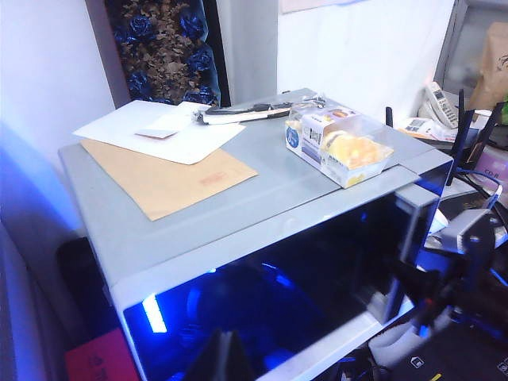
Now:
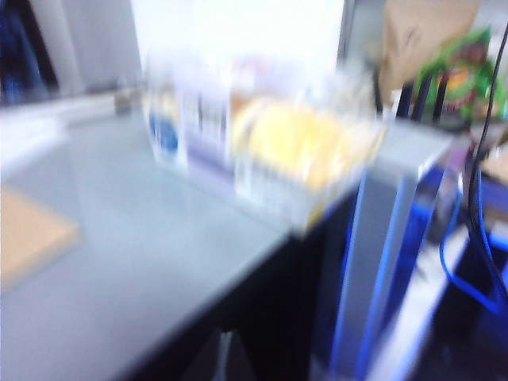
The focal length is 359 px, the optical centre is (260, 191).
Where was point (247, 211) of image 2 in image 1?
[324, 178]
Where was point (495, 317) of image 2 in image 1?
out of view
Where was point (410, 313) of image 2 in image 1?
hidden
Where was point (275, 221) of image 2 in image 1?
[335, 183]
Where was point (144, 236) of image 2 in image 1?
[282, 181]
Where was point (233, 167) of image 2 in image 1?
[321, 157]
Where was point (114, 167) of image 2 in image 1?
[268, 151]
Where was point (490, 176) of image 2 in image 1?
out of view
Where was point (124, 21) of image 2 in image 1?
[271, 55]
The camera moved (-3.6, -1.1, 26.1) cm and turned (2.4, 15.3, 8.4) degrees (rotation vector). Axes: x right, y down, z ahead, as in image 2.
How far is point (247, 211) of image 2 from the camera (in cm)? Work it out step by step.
In image 1: (324, 178)
Lens distortion: small
Corrected for the turn = (324, 178) rotated by (-2.4, -15.3, -8.4) degrees = (226, 191)
Disparity in x = 226 - 247 = -21 px
Pixels from centre = 226 - 260 = -34 px
Depth = (focal length * move right - pixels from centre * move ahead) / disparity = (359 * (-3.6) - (-34) * 26.1) / (-21) = (-1292.4 - (-887.4)) / (-21) = -405 / (-21) = 19.3 cm
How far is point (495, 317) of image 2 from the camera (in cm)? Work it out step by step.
In image 1: out of view, so can't triangulate
Estimated depth: about 65.6 cm
